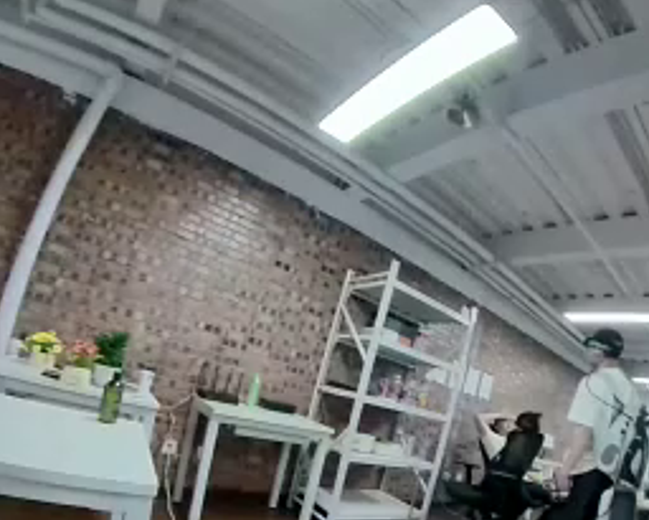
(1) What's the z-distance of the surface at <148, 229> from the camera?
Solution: 2.546 m.
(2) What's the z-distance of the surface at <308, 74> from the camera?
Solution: 2.716 m.
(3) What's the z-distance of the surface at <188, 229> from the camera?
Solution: 2.678 m.
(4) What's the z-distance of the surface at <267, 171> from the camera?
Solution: 3.028 m.
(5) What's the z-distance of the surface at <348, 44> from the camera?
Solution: 2.366 m.
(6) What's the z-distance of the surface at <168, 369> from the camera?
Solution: 2.435 m.
